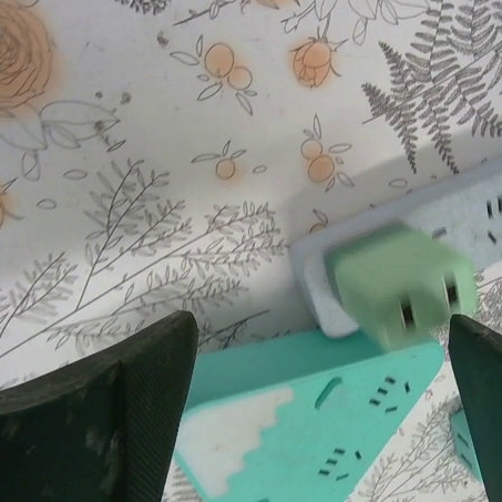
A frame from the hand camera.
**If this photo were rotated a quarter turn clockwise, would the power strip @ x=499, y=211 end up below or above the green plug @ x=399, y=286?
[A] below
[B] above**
[A] below

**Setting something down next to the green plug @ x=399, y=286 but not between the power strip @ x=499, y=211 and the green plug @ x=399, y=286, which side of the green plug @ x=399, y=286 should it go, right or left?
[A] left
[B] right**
[A] left

